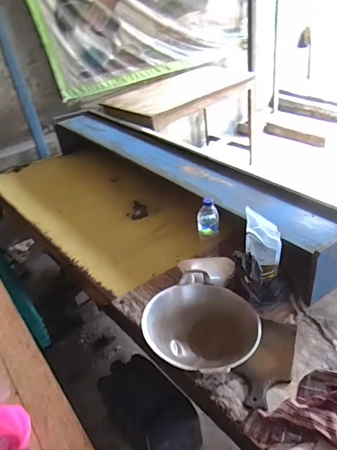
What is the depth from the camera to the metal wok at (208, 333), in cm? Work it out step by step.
Opposite edges: (141, 328), (262, 328)
Real span across the view ≈ 30.0 cm
Apparent span = 262 - 141 = 121 px
Focal length ≈ 380 px
Depth = focal length × real span / apparent span = 380 × 30.0 / 121 = 94.2 cm
